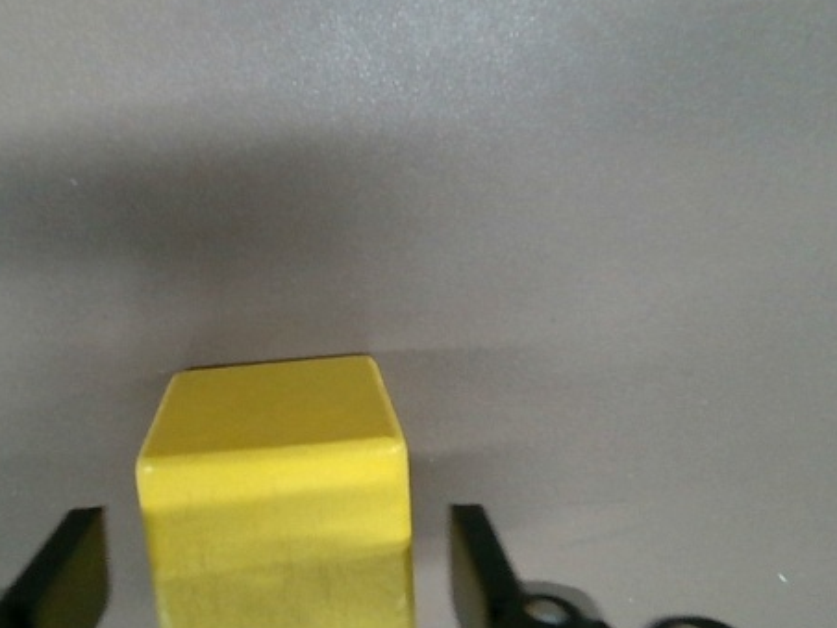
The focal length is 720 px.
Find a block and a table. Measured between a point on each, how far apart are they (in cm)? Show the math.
Block: pixel (276, 543), depth ≈ 12.8 cm
Table: pixel (321, 45), depth ≈ 15.9 cm
Difference across the image ≈ 9.9 cm
Depth difference = 15.9 − 12.8 = 3.1 cm
Total distance = √(difference across the image² + depth difference²) = √(9.9² + 3.1²) = 10.4 cm
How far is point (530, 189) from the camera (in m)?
0.168
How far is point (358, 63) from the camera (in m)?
0.160
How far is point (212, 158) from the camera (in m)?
0.163
